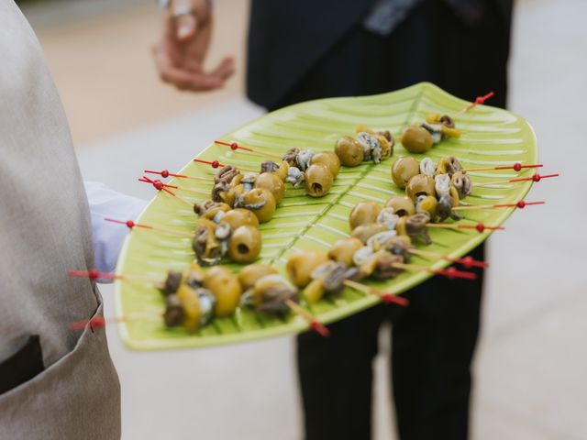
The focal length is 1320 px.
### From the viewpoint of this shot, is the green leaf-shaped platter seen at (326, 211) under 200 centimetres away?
yes

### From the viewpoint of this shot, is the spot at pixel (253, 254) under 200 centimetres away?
yes

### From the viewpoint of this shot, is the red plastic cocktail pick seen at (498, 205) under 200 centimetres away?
yes

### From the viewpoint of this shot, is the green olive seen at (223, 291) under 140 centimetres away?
yes

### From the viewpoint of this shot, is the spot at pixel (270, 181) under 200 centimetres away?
yes

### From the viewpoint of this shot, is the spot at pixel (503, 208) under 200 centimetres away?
yes

